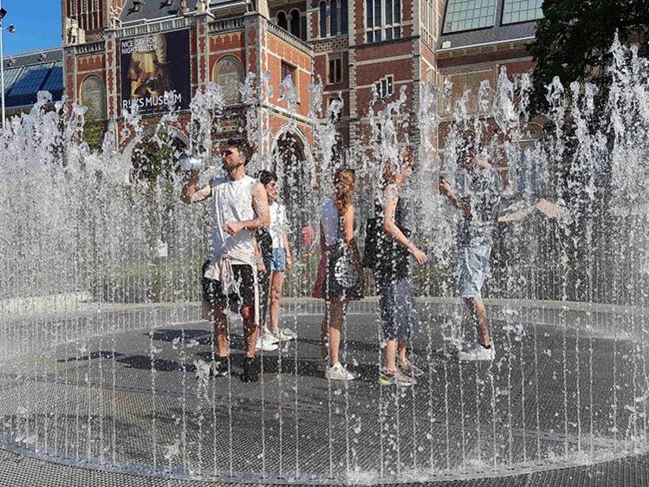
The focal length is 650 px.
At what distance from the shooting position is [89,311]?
9.63 metres

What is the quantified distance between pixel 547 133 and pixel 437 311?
1243 centimetres

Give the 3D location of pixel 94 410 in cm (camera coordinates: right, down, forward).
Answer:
(-142, 103, 397)

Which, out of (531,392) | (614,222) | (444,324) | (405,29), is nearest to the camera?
(531,392)

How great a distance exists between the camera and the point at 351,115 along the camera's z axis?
32724 millimetres

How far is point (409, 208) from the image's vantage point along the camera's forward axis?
15.3 ft

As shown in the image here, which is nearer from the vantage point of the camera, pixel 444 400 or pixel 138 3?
pixel 444 400

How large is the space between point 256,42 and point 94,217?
1327 centimetres

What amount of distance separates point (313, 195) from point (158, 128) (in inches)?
346

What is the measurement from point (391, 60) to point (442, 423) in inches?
1188

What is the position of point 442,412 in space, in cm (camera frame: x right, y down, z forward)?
(70, 100, 383)

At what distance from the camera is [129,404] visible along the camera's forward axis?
13.4 feet

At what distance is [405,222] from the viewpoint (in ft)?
14.7

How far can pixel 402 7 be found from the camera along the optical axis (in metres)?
31.5

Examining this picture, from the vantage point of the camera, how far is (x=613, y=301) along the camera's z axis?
9.93m

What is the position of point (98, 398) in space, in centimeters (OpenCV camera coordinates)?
(-149, 102, 424)

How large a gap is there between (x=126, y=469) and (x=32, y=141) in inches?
821

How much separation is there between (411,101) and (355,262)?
93.5 feet

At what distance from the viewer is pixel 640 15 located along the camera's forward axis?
14.6m

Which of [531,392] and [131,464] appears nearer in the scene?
[131,464]

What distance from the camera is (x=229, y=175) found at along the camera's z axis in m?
4.55

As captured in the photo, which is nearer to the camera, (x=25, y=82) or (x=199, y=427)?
(x=199, y=427)

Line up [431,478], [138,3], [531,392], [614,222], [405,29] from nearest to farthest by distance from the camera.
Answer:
[431,478], [531,392], [614,222], [405,29], [138,3]
